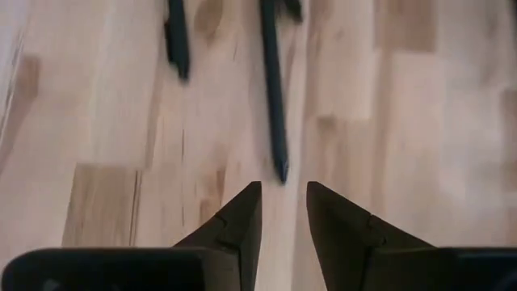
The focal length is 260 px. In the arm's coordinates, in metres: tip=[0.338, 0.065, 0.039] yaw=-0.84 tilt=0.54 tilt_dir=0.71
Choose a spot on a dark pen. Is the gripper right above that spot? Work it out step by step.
Dark pen: at (271, 63)
Where the gripper would land: (279, 192)
Offset right in the image: about -0.005 m
Offset up in the image: about 0.077 m
Image right, in the arm's axes = (cos(yaw), sin(yaw)) = (cos(-0.84), sin(-0.84)) = (0.667, -0.745)
Image up, in the arm's axes = (-sin(yaw), cos(yaw)) = (0.745, 0.667)
Move = offset right * image right + offset up * image up = -0.005 * (0.667, -0.745) + 0.077 * (0.745, 0.667) = (0.054, 0.055) m
Goal = tip + move = (0.338, 0.065) + (0.054, 0.055) = (0.392, 0.120) m
Length of the move = sqrt(0.054^2 + 0.055^2) = 0.077 m
Lined up (within 0.02 m)? 0.077 >= 0.02, so no
